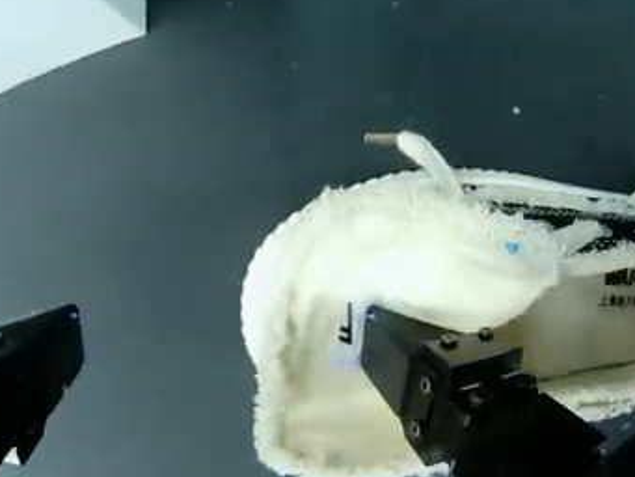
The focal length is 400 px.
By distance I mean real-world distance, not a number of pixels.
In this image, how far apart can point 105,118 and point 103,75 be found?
1.05 inches

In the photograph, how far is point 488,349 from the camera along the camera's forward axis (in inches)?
3.14

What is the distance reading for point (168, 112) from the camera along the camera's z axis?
18.0 centimetres

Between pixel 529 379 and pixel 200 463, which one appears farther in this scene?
pixel 200 463

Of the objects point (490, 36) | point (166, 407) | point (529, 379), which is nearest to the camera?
point (529, 379)

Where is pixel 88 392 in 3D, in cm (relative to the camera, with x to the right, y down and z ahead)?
(-12.6, 9.6, 19.1)

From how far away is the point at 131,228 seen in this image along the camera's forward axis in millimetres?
184

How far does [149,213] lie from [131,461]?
15.2 centimetres

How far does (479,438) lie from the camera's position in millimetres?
61

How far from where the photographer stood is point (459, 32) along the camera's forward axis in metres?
0.167

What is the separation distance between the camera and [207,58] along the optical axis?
17.8cm

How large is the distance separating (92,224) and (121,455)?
0.143 metres

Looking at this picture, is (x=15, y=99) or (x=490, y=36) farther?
(x=15, y=99)

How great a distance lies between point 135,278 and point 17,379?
0.128 m

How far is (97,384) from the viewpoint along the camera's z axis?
19.0 cm

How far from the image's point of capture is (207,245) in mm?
181

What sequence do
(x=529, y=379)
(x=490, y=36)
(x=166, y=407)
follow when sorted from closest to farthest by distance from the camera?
(x=529, y=379) < (x=490, y=36) < (x=166, y=407)

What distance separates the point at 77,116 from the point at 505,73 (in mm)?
233

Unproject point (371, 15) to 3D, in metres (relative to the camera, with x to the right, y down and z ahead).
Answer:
(0.032, -0.106, 0.171)

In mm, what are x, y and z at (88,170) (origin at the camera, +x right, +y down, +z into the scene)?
(-123, -35, 185)

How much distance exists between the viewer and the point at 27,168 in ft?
0.622

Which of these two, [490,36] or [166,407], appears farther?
[166,407]

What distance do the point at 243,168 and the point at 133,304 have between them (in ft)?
0.297
